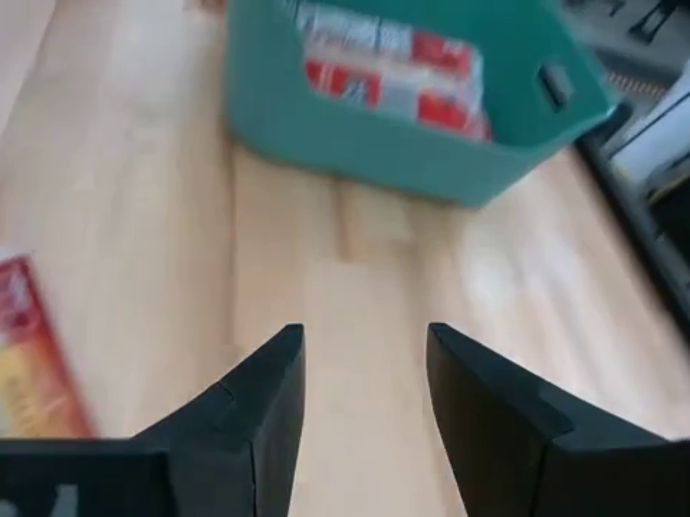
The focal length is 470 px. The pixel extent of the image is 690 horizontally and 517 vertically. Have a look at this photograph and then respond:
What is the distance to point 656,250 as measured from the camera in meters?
0.450

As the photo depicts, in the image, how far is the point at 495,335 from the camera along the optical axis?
329 mm

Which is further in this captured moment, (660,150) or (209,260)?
(660,150)

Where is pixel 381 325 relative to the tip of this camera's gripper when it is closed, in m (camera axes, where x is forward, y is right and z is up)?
(0.186, 0.017, -0.023)

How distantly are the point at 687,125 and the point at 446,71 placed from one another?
2333mm

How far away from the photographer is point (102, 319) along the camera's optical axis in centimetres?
22.7

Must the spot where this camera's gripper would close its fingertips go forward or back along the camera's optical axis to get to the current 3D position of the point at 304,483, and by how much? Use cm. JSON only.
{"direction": "forward", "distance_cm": 11.3}

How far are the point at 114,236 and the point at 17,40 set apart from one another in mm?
176

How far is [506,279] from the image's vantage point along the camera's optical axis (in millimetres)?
367

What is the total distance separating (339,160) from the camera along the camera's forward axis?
0.334 m

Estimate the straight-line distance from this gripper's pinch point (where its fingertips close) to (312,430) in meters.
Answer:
0.149

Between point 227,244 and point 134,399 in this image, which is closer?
point 134,399

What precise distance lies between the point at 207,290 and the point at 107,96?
164 millimetres

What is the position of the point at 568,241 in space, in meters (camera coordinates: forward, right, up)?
(0.429, 0.203, 0.015)

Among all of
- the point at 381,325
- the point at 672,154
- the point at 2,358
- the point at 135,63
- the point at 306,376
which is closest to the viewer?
the point at 2,358

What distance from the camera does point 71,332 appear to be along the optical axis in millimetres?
218

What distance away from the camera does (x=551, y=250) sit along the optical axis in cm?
41.0

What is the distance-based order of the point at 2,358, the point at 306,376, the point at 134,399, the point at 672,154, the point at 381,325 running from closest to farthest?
the point at 2,358, the point at 134,399, the point at 306,376, the point at 381,325, the point at 672,154

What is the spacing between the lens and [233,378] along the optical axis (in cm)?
7.5

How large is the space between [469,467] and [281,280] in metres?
0.211

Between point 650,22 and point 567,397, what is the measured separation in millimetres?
5020

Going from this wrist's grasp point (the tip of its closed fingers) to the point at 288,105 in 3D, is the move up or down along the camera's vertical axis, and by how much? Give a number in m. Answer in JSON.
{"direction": "up", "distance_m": 0.115}

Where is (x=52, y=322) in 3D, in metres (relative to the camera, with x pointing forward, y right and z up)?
(0.214, -0.139, -0.031)

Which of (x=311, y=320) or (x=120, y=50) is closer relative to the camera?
(x=311, y=320)

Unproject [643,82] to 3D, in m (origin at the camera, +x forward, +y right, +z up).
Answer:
(3.146, 1.980, 1.170)

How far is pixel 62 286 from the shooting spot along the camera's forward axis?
0.228 m

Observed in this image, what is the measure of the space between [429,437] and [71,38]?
0.368 m
